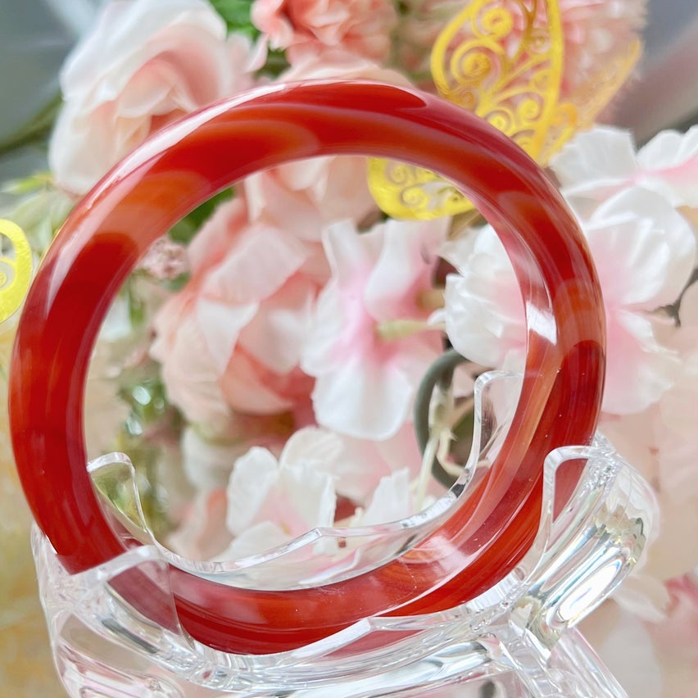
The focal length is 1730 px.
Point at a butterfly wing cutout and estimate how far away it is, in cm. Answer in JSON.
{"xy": [500, 76], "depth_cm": 26.9}
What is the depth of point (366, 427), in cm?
27.5
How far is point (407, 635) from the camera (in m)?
0.222
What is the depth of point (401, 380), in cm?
27.6
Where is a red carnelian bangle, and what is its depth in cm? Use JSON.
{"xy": [194, 182], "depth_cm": 20.7}
